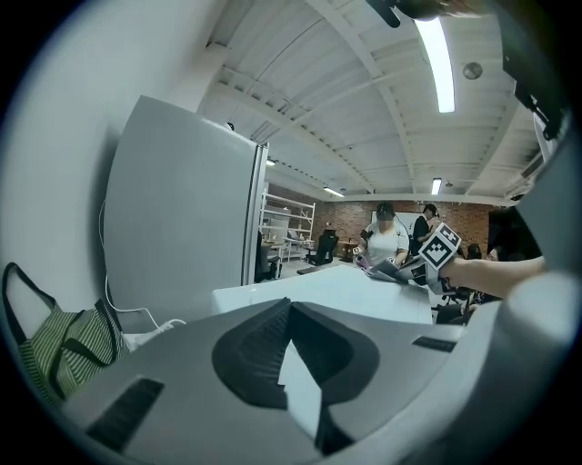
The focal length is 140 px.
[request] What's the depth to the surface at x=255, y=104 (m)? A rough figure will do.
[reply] 1.6m.
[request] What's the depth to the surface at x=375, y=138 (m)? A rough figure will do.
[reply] 2.1m.
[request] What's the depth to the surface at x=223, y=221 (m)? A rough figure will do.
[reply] 0.5m.
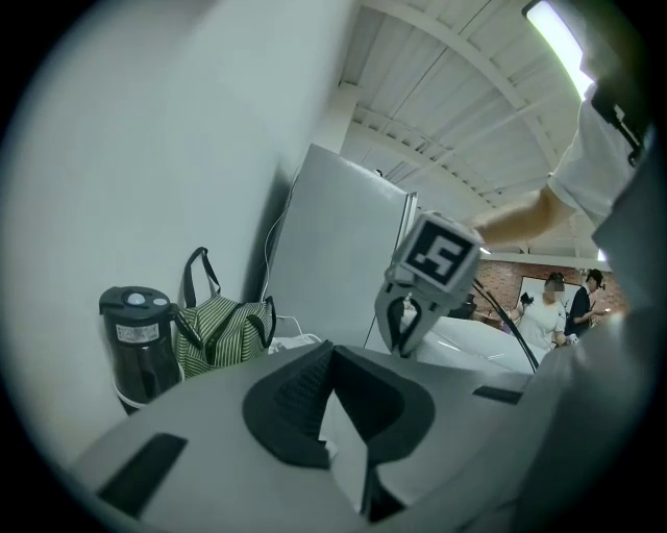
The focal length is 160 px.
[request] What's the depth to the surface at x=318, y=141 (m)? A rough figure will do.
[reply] 1.1m.
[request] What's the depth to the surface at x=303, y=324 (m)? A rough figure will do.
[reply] 0.6m.
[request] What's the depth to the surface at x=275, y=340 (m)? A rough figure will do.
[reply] 0.5m.
